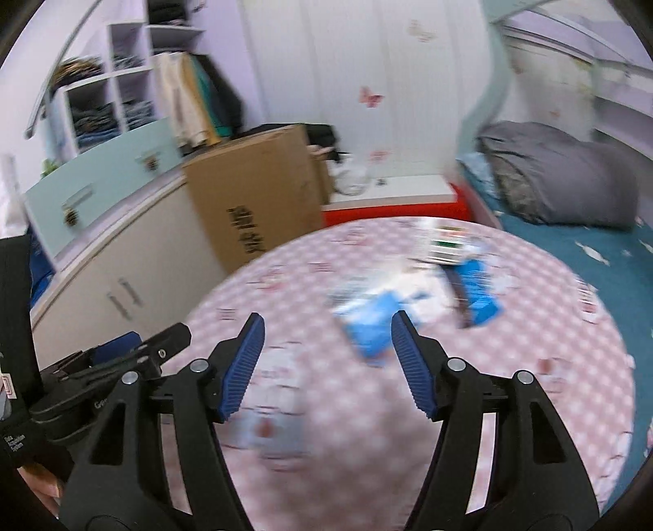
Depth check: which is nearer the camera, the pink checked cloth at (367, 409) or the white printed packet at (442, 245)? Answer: the pink checked cloth
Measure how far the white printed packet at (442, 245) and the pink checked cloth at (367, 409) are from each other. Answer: approx. 8.0 inches
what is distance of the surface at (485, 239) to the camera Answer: approx. 12.5 inches
